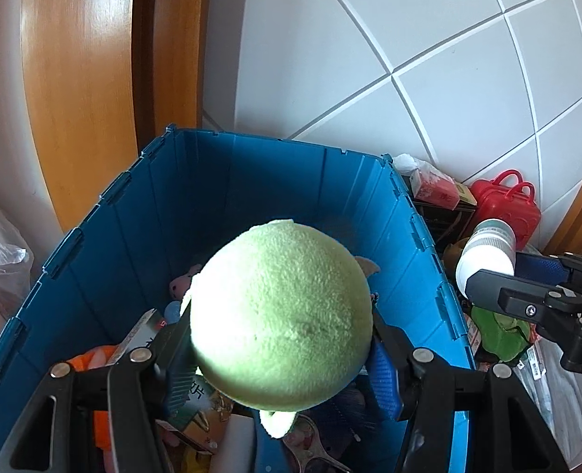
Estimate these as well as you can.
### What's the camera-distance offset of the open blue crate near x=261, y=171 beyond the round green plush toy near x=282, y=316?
41.0 cm.

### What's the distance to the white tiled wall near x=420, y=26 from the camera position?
48.5 cm.

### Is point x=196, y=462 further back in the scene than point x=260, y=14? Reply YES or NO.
NO.

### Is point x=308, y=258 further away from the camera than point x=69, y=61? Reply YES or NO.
NO.

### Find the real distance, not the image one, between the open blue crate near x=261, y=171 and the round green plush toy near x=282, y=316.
43.5 cm.

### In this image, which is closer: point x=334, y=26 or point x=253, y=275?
Point x=253, y=275.

